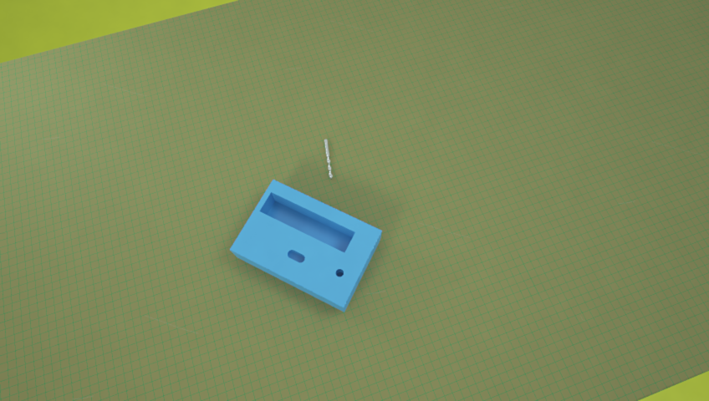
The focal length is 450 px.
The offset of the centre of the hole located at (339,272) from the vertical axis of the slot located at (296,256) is 51 mm.
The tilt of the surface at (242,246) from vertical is 90°.
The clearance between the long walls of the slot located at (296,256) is 10 mm.
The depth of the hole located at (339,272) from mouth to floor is 17 mm.
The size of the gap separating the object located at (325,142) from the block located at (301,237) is 43 mm.
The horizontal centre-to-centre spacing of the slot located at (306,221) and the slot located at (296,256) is 41 mm.
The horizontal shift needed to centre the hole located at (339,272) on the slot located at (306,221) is 70 mm.
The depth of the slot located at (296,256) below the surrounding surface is 11 mm.
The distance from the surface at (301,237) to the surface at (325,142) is 143 mm.
